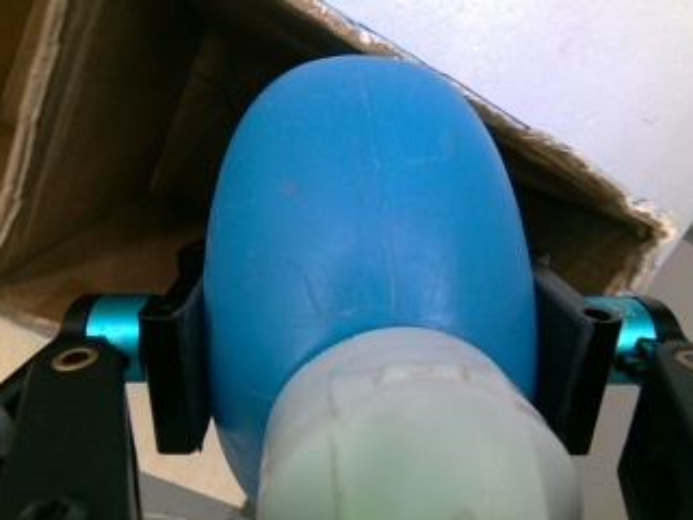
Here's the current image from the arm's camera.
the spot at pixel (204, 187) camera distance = 0.263 m
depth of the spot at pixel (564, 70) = 0.265 m
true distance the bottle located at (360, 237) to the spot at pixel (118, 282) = 0.103 m
